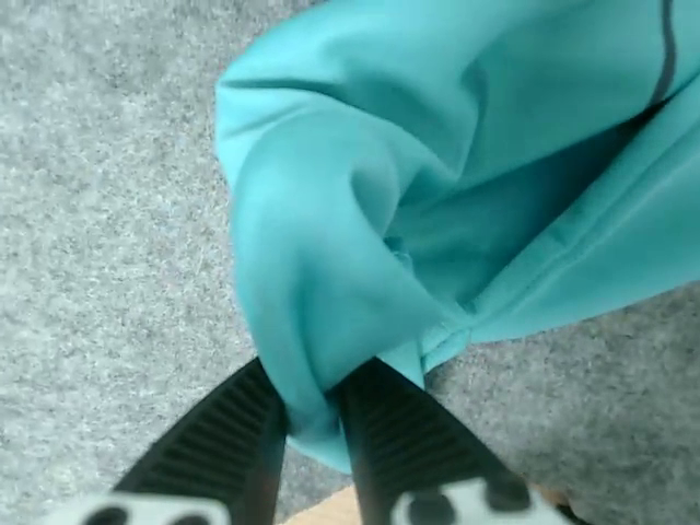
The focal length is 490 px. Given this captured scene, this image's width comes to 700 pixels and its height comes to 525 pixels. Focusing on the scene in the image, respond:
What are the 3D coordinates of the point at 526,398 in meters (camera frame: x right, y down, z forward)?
(0.064, 0.048, 0.179)

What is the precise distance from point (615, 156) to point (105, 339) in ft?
0.573

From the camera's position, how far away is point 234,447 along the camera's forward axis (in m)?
0.090

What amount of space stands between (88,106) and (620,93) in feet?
0.495

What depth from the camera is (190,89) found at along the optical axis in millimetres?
143

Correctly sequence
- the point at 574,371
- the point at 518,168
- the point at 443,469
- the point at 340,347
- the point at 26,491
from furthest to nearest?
the point at 26,491 → the point at 574,371 → the point at 518,168 → the point at 340,347 → the point at 443,469

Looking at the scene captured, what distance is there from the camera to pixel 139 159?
151 millimetres

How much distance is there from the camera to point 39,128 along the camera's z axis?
0.484 feet

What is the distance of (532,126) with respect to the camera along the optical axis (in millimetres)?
138

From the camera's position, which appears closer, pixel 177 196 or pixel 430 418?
pixel 430 418

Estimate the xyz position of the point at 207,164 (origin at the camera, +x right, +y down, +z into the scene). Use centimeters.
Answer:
(-4.3, -3.1, 15.1)

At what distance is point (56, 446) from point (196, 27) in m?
0.162

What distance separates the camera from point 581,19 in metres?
0.129

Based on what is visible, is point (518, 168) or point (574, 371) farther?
point (574, 371)

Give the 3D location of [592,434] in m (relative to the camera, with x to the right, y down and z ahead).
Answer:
(0.090, 0.063, 0.184)

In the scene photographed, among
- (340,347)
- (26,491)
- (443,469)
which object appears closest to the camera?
(443,469)

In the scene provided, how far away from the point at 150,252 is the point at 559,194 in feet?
0.422

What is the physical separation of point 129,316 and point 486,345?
0.123 m

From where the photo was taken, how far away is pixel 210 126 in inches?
5.79

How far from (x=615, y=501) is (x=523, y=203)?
129 millimetres

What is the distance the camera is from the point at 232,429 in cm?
9.5

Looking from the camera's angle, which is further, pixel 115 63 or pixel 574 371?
pixel 574 371

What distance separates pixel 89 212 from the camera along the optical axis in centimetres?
15.7
